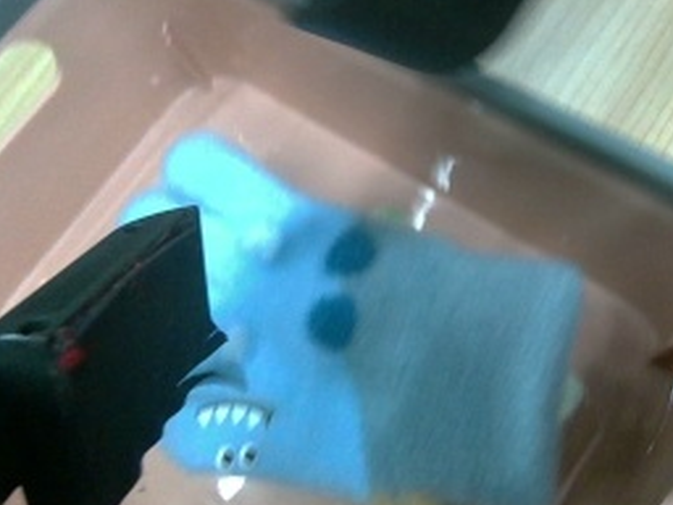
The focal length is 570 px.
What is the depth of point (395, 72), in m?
0.168
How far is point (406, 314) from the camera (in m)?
0.142
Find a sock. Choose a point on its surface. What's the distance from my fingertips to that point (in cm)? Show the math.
Where the fingertips would meet: at (453, 256), depth ≈ 11.4 cm
Sock: at (374, 359), depth ≈ 14.2 cm
Ahead = object depth - fingertip depth = 14.2 - 11.4 = 2.8 cm
Right of the fingertips ≈ -1.7 cm
Down from the fingertips ≈ 2.7 cm
Total distance = sqrt(ahead^2 + right^2 + down^2) = sqrt(2.8^2 + (-1.7)^2 + 2.7^2) = 4.2 cm
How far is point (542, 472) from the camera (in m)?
0.121
